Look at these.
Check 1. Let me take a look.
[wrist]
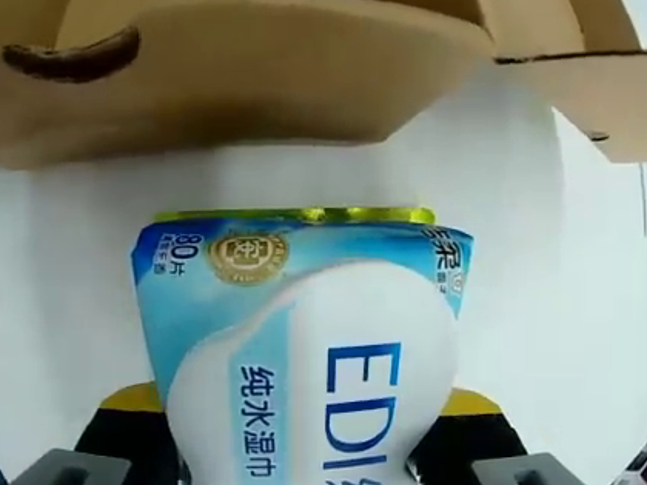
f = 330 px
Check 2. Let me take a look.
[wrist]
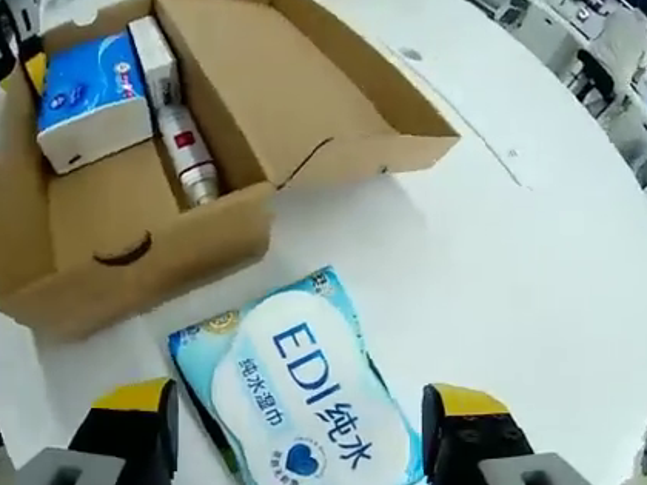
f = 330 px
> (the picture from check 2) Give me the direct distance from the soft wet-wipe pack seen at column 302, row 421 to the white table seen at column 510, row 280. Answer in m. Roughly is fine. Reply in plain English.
~0.24 m
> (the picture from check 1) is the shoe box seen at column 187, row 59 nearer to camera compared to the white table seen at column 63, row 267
Yes
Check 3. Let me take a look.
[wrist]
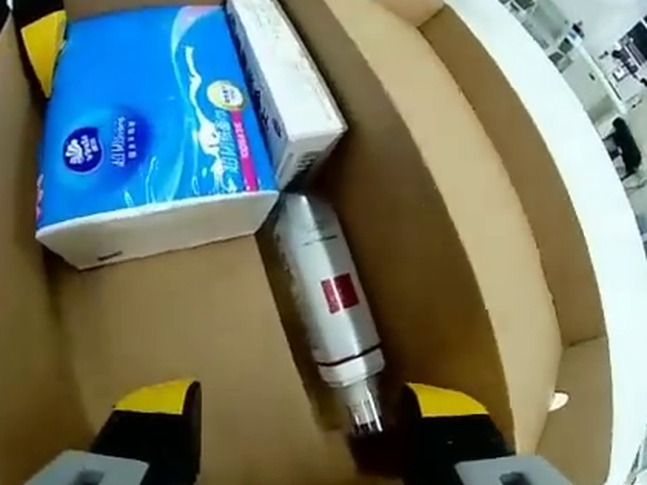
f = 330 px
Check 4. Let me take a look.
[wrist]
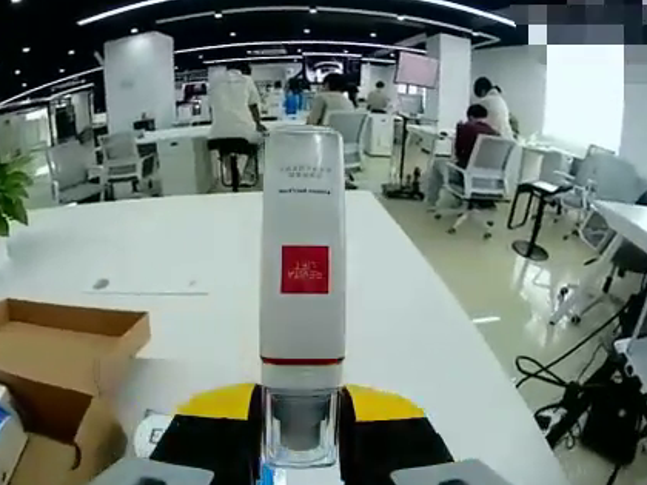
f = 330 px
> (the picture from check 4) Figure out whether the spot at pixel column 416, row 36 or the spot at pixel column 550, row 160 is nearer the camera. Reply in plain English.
The spot at pixel column 550, row 160 is in front.
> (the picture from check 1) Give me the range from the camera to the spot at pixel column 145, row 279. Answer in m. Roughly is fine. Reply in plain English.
That's 0.06 m.
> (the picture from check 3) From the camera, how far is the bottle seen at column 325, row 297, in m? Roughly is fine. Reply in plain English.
About 0.14 m from the camera.
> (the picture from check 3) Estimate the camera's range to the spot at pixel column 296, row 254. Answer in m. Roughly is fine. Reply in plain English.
Looks like 0.15 m.
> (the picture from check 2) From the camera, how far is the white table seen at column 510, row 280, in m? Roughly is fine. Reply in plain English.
Estimated at 0.27 m.
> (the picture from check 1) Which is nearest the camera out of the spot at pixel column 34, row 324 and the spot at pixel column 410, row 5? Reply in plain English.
The spot at pixel column 410, row 5 is closest.
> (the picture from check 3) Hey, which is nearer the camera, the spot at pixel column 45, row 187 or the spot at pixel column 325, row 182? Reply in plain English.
That would be the spot at pixel column 45, row 187.
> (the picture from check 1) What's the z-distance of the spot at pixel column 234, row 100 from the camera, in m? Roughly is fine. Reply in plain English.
It's about 0.07 m away.
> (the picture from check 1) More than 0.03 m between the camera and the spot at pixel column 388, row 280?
Yes
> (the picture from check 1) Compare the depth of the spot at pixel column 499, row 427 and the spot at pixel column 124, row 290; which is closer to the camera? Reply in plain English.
That's the spot at pixel column 499, row 427.
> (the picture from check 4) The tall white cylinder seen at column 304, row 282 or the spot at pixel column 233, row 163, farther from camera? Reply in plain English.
The spot at pixel column 233, row 163 lies farther out.
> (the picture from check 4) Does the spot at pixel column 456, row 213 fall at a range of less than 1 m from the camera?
No
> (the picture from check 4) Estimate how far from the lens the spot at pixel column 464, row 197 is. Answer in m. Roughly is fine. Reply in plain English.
Estimated at 2.59 m.
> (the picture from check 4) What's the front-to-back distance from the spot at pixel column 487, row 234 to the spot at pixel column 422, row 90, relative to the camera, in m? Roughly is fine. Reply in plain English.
Close to 0.44 m.
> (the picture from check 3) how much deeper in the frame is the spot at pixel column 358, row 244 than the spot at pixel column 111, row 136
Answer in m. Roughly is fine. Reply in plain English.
The spot at pixel column 358, row 244 is 0.05 m farther back.
